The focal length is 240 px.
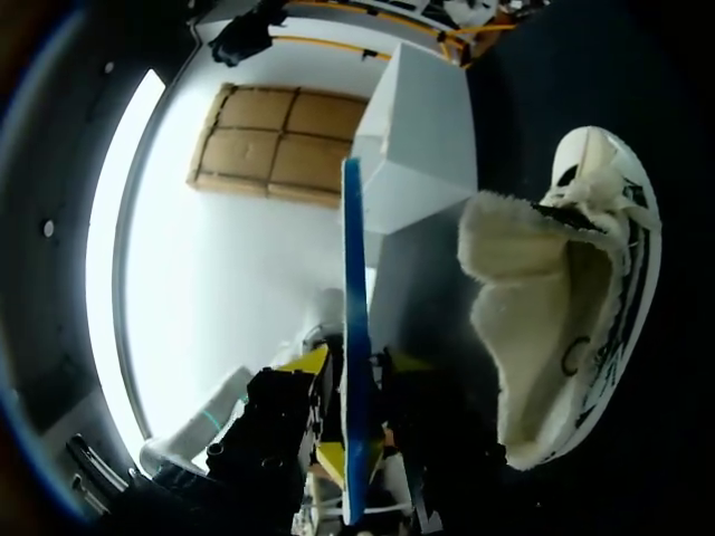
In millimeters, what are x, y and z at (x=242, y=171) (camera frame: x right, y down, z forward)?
(-698, -566, 1254)

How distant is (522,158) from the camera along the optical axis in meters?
0.203

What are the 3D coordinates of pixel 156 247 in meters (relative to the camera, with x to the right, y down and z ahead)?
(-1.477, -0.121, 1.285)

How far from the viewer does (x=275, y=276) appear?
4.689ft

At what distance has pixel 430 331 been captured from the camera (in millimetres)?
352

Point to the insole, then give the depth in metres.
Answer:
(354,314), 0.092 metres

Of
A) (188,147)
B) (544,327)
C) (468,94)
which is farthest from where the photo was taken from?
(188,147)

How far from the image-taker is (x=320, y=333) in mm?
296

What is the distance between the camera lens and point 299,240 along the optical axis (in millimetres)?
1442

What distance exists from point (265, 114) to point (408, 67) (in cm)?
135.2

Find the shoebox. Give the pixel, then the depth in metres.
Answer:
(419, 146), 0.271 metres

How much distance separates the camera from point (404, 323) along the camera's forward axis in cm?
45.0

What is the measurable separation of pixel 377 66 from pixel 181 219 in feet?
6.230

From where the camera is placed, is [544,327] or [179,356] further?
[179,356]

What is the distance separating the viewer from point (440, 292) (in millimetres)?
348

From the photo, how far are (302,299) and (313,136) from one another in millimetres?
1028

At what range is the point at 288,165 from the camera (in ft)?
4.219

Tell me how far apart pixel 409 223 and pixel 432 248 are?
127mm

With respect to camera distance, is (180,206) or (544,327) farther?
(180,206)
